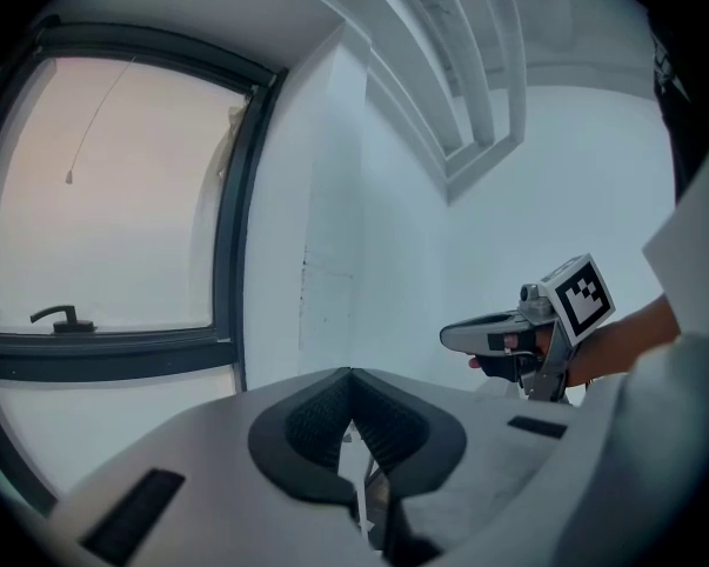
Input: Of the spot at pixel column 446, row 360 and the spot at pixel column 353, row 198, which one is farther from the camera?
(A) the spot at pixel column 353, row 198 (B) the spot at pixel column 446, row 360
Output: B
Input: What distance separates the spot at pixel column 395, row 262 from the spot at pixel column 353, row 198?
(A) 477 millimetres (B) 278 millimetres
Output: B
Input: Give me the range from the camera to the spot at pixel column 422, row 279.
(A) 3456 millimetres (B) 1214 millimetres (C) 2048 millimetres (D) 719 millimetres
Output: D
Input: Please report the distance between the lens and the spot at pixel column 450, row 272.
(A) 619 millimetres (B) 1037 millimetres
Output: B
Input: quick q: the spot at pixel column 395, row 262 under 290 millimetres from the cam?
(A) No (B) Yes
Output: A
